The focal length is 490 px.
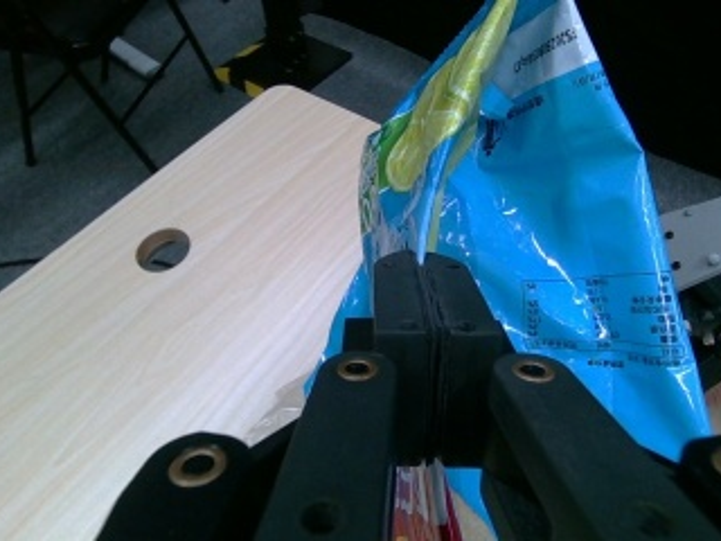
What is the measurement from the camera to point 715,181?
1191mm

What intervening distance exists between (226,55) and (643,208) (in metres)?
1.896

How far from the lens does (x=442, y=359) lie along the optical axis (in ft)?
0.263

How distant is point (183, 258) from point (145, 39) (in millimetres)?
1771

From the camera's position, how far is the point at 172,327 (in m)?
0.406

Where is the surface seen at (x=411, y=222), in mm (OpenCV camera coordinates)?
(13, -12, 124)

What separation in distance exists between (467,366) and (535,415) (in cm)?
1.8

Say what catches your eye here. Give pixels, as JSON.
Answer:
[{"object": "bag", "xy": [562, 192]}]

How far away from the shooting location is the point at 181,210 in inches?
18.89

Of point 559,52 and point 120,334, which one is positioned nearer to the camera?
point 559,52

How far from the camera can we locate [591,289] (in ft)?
0.469

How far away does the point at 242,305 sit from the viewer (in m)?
0.413

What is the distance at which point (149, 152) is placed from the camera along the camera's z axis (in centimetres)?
147.8

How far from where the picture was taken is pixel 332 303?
409mm

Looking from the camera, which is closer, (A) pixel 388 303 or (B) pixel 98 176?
(A) pixel 388 303

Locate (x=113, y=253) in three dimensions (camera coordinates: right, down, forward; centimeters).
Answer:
(-22.6, -1.5, 45.5)

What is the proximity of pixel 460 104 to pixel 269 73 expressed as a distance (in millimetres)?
1644

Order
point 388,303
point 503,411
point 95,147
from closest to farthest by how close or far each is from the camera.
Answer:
point 503,411 < point 388,303 < point 95,147
